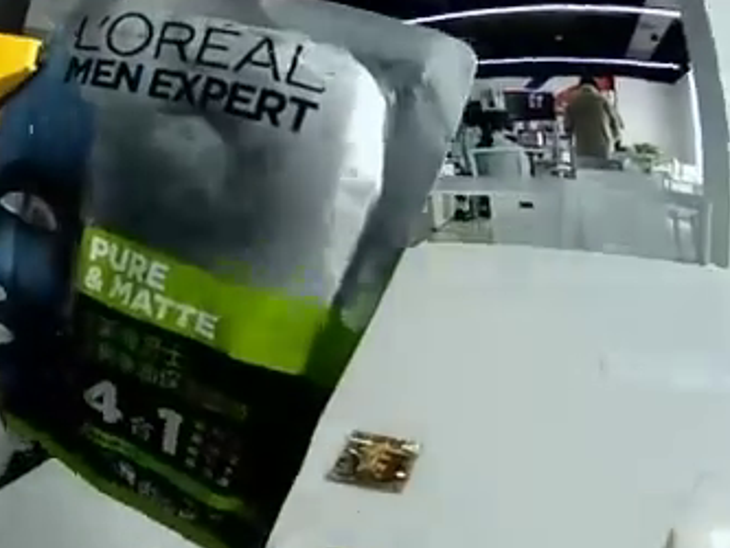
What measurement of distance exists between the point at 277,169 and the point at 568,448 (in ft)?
1.174

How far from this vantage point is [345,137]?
8.0 cm

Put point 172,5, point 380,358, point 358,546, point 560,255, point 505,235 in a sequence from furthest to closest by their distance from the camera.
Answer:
point 505,235 → point 560,255 → point 380,358 → point 358,546 → point 172,5

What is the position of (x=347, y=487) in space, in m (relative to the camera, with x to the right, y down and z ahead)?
(-0.008, 0.157, 0.319)

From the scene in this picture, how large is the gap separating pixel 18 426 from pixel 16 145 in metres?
0.076

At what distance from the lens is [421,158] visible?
0.082m

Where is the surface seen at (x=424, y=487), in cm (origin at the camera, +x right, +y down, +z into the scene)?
(5.0, 15.2, 31.3)

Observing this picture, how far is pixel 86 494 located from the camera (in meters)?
0.303

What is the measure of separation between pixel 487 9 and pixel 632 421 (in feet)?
15.325

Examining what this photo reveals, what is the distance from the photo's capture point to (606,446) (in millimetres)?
337

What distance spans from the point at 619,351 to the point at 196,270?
54.8 cm

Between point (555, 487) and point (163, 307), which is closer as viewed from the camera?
point (163, 307)

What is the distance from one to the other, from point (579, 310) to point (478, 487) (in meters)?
0.420

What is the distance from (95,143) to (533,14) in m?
5.038

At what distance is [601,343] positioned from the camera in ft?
1.736

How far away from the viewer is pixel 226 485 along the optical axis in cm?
8.8

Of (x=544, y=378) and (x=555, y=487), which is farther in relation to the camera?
(x=544, y=378)

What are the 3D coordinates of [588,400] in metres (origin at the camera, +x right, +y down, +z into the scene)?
(0.227, 0.110, 0.410)

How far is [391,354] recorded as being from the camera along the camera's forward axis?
0.547m

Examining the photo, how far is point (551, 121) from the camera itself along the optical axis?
4.174m

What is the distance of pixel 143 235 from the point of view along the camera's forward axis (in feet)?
0.274

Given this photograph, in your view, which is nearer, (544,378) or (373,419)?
(373,419)

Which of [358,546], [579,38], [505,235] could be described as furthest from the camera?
[579,38]
